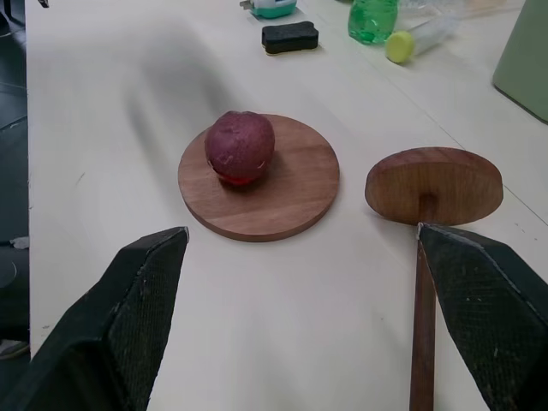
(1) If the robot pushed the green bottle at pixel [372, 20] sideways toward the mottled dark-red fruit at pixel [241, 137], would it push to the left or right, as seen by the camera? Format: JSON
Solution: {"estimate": "left"}
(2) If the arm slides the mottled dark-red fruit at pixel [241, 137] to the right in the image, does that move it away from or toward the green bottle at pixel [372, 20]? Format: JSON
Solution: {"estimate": "toward"}
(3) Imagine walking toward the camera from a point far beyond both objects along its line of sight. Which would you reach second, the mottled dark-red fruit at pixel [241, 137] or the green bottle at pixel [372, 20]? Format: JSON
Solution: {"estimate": "the mottled dark-red fruit"}
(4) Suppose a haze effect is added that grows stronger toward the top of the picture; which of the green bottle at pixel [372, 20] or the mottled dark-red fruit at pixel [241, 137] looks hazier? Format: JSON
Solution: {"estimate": "the green bottle"}
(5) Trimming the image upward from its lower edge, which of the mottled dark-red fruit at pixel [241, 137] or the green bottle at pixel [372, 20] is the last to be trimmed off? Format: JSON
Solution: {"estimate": "the green bottle"}
